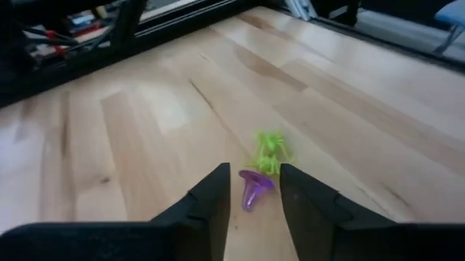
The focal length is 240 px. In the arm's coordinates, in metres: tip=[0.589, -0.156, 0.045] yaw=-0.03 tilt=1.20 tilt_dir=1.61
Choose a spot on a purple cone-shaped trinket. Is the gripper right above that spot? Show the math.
Purple cone-shaped trinket: at (253, 188)
Spot straight below the gripper: (265, 216)
Error right in the image ≈ -0.007 m
Error up in the image ≈ 0.019 m
Image right, in the arm's axes = (cos(yaw), sin(yaw)) = (cos(-0.03), sin(-0.03)) = (1.000, -0.030)
Image up, in the arm's axes = (-sin(yaw), cos(yaw)) = (0.030, 1.000)
Move = error right * image right + error up * image up = -0.007 * (1.000, -0.030) + 0.019 * (0.030, 1.000) = (-0.006, 0.019) m
Target = tip + move = (0.589, -0.156) + (-0.006, 0.019) = (0.583, -0.137) m
Length of the move = sqrt((-0.006)^2 + 0.019^2) = 0.01992 m
Lined up (within 0.02 m)? 0.01992 < 0.02, so yes
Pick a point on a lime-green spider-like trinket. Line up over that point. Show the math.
Lime-green spider-like trinket: at (270, 149)
Spot straight below the gripper: (265, 216)
Error right in the image ≈ 0.008 m
Error up in the image ≈ 0.043 m
Image right, in the arm's axes = (cos(yaw), sin(yaw)) = (cos(-0.03), sin(-0.03)) = (1.000, -0.030)
Image up, in the arm's axes = (-sin(yaw), cos(yaw)) = (0.030, 1.000)
Move = error right * image right + error up * image up = 0.008 * (1.000, -0.030) + 0.043 * (0.030, 1.000) = (0.009, 0.043) m
Target = tip + move = (0.589, -0.156) + (0.009, 0.043) = (0.598, -0.113) m
Length of the move = sqrt(0.009^2 + 0.043^2) = 0.044 m
Already lined up (within 0.02 m)? 0.044 >= 0.02, so no
